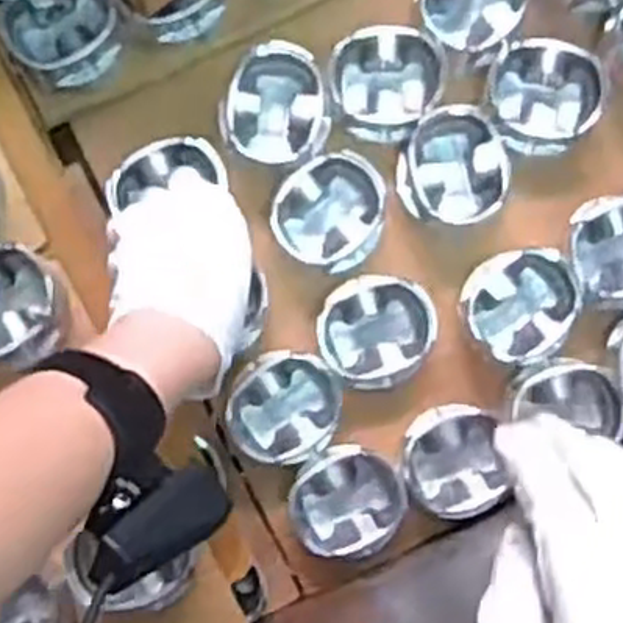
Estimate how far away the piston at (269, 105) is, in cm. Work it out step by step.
Edges: (275, 40), (275, 170)
Real size ~ 8.7 cm
Apparent size = 170 - 40 = 130 px
Focal length ~ 1070 px
Depth = focal length * real size / apparent size = 1070 * 8.7 / 130 = 71.6 cm
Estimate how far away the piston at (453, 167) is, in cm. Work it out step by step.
Edges: (457, 104), (457, 229)
Real size ~ 8.5 cm
Apparent size = 229 - 104 = 125 px
Depth = focal length * real size / apparent size = 1070 * 8.5 / 125 = 72.8 cm
